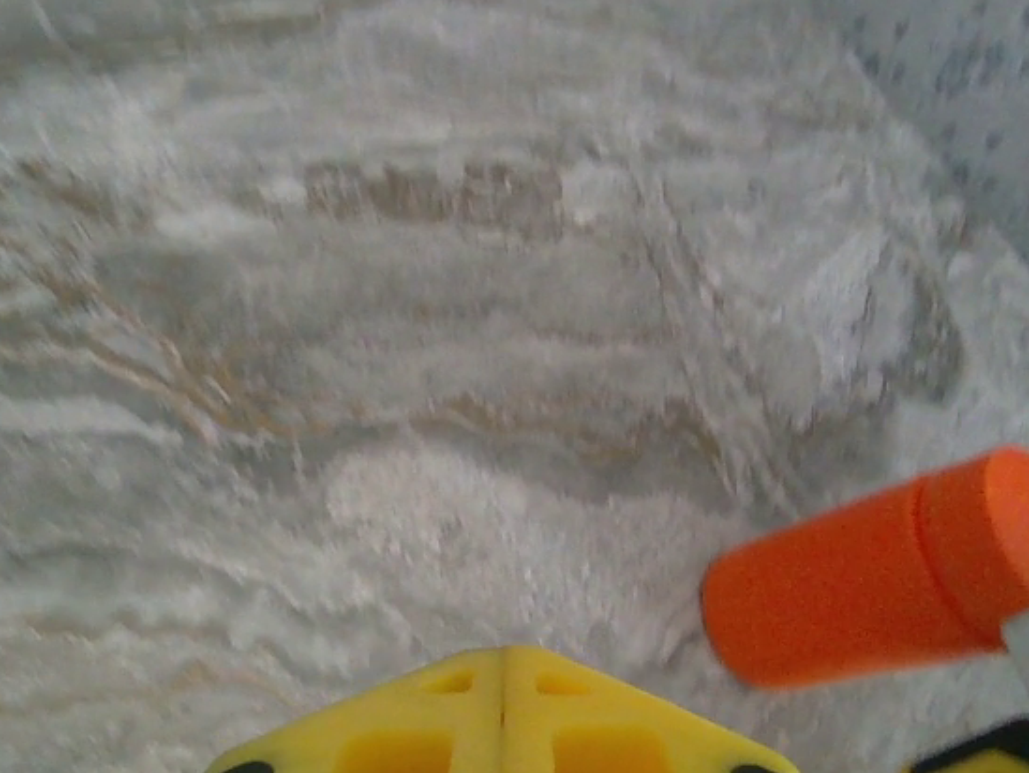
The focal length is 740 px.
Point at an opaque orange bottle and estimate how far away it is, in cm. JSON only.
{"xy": [885, 571], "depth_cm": 20.5}
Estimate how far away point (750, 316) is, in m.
0.35
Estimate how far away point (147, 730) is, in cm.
17.6
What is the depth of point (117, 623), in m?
0.18
